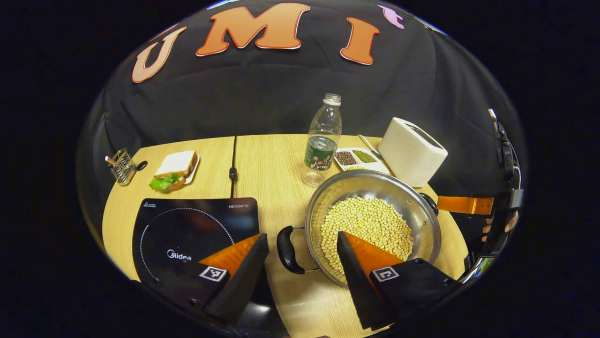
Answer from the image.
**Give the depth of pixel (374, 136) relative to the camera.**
Pixel (374, 136) sits about 59.8 centimeters away.

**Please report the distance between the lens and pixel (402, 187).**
It's 27.1 centimeters away.

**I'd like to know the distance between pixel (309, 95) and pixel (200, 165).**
Around 42.2 centimeters.

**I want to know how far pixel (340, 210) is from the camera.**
Maybe 28.0 centimeters.

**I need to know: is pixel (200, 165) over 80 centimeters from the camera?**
No.

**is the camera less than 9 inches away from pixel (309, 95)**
No.

